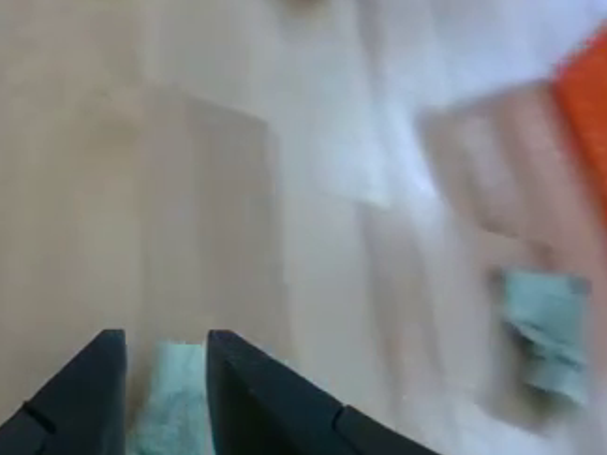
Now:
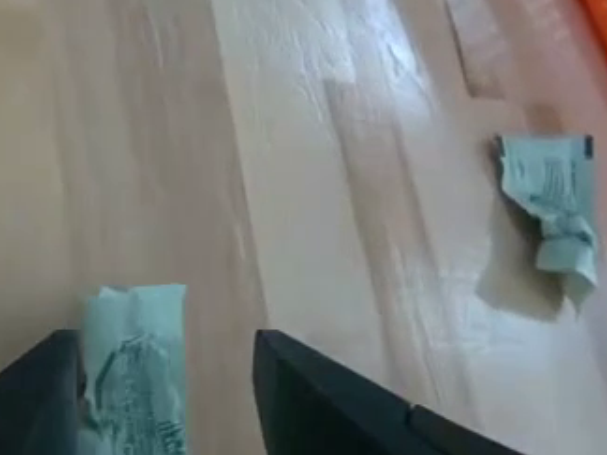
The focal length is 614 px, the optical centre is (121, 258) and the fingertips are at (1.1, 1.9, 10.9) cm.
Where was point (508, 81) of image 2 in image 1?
[519, 222]
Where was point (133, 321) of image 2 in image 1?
[187, 368]
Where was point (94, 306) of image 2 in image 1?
[162, 350]
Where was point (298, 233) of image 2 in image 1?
[328, 326]
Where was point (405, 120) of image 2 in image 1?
[424, 243]
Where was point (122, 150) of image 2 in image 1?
[192, 239]
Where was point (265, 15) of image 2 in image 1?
[314, 142]
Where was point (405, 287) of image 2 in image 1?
[414, 386]
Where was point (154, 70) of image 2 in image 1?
[223, 178]
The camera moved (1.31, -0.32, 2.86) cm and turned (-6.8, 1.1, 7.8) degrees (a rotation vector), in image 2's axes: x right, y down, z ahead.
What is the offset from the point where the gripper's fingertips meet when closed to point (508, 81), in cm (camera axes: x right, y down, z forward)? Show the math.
Match in image 1: (519, 222)
Lens distortion: small, but the parallax is too slight for a reliable depth
Depth ≈ 19.0 cm
Right of the camera ≈ 12.2 cm
Down from the camera ≈ -5.6 cm
Offset = (right, down, depth) − fingertips = (12.2, -5.6, 19.0) − (1.1, 1.9, 10.9) = (11.1, -7.5, 8.1) cm
Would closing now pinch that exact spot? no
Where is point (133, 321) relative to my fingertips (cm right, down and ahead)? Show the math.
Match in image 1: (187, 368)
Lens distortion: small
Without the rotation = (187, 368) rotated by (6.8, -1.1, -7.8) degrees = (184, 285)
Shift in x = 184 − 133 = 51 px
Pixels from centre = 184 − 121 = 63 px
Depth = (focal length × move right − pixels from centre × move ahead) ÷ shift = (614 × 1.31 − 63 × 2.86) ÷ 51 = (804.34 − 180.18) ÷ 51 = 624.16 ÷ 51 = 12.2 cm
Right of the camera = (x − centre x) × depth ÷ focal length = (133 − 121) × 12.2 ÷ 614 = 0.2 cm
Down from the camera = (y − centre y) × depth ÷ focal length = (321 − 258) × 12.2 ÷ 614 = 1.3 cm
Offset = (right, down, depth) − fingertips = (0.2, 1.3, 12.2) − (1.1, 1.9, 10.9) = (-0.9, -0.6, 1.3) cm
Would closing now pinch that exact spot? maybe
